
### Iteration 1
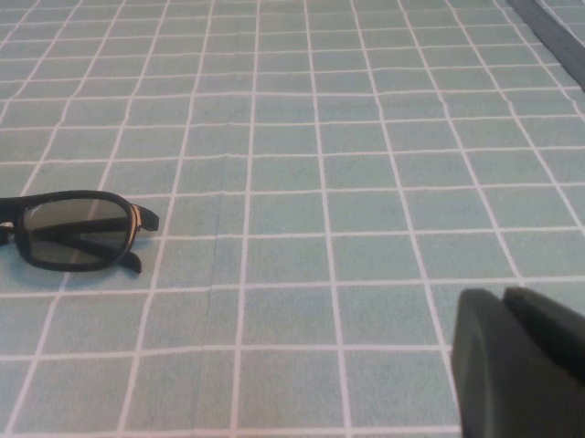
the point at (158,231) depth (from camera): 35.0 cm
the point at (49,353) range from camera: 27.8 cm
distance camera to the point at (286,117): 44.4 cm

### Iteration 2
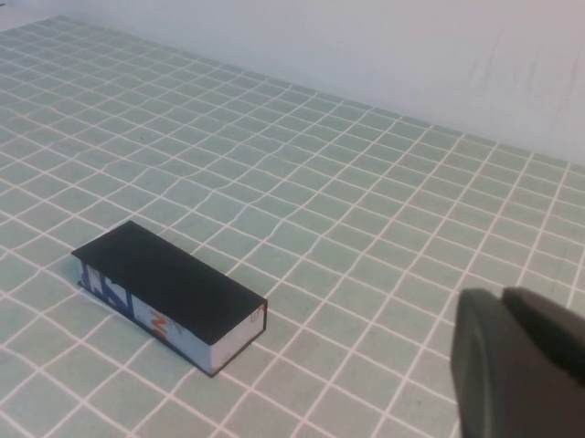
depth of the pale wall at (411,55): 77.7 cm
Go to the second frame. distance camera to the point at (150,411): 39.6 cm
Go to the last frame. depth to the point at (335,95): 86.9 cm
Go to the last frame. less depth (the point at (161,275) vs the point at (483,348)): the point at (483,348)
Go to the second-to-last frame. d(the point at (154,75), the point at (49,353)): 30.6 cm
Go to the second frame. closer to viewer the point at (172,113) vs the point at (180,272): the point at (180,272)
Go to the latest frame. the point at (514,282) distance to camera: 54.4 cm
